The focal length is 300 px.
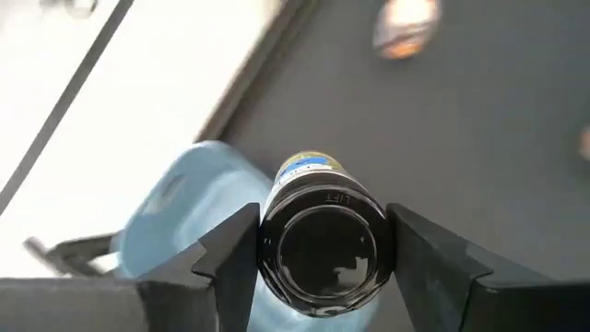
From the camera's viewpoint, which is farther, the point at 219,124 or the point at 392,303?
the point at 219,124

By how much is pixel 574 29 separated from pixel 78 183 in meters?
0.726

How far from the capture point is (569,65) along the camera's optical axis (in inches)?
11.70

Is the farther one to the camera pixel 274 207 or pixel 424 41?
pixel 424 41

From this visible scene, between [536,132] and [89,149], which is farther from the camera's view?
[89,149]

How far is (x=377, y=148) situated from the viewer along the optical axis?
1.052ft

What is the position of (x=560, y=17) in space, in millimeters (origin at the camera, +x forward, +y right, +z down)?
(302, 269, -154)

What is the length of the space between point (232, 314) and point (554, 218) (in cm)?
34.1

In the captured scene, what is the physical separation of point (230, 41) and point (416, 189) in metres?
0.341

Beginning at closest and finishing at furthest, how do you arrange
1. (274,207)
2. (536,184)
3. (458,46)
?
(274,207) < (536,184) < (458,46)

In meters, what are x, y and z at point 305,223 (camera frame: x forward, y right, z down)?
(0.093, 0.003, 0.017)

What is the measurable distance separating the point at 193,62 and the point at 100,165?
0.798 feet

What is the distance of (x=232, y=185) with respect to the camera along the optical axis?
13.25 inches

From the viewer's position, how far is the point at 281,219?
0.094 m

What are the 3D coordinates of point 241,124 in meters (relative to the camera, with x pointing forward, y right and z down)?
(0.347, -0.064, -0.051)

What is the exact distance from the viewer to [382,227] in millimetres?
93

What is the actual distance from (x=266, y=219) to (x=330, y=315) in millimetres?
37

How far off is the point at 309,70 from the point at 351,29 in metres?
0.067

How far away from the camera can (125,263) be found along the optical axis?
0.272 metres

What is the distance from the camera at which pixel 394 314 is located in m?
0.302

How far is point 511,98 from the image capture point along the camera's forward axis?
0.303 meters

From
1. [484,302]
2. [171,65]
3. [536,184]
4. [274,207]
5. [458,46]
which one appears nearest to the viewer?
[484,302]

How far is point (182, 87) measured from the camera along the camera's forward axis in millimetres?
487
